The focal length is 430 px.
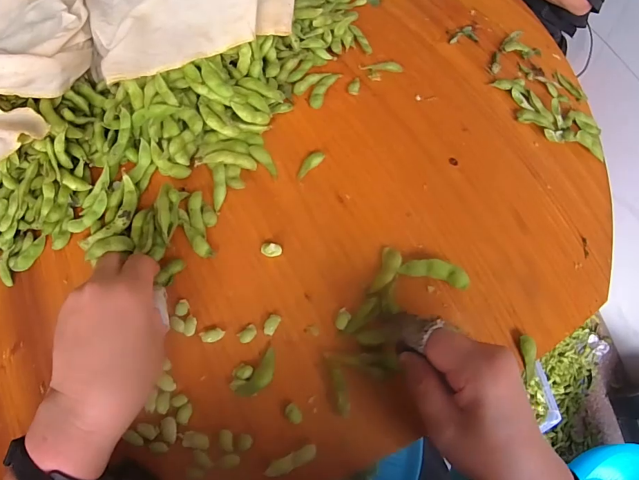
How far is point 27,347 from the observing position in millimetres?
295

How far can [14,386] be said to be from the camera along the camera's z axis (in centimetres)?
28.2

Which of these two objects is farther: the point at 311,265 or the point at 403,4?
the point at 403,4

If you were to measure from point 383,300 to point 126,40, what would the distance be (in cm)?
30.7

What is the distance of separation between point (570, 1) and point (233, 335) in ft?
2.583

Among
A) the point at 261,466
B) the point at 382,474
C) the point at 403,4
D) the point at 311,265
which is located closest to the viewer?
the point at 261,466

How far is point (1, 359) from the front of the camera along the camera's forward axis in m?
0.289

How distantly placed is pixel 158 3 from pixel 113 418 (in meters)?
0.337

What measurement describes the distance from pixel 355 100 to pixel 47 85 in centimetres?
29.2

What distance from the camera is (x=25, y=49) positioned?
0.287 m

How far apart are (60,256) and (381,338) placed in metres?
0.287

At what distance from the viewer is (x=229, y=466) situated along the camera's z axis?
26.8 centimetres

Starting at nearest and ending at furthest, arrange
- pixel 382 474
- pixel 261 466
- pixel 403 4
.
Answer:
pixel 261 466, pixel 382 474, pixel 403 4

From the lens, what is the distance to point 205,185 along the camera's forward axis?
0.363 metres

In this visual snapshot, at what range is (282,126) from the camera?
39.3cm

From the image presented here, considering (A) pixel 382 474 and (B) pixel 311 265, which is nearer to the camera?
(B) pixel 311 265

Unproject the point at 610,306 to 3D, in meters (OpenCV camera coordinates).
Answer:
(0.966, 0.205, 1.146)

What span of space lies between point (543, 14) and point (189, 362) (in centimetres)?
87.5

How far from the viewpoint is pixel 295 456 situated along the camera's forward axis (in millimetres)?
274

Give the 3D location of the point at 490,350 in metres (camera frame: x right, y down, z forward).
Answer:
(0.101, 0.063, 0.228)

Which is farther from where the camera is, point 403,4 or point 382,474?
point 403,4

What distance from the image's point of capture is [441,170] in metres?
0.377

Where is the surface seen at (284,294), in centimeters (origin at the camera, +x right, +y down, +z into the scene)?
(-2.7, 4.2, 32.7)
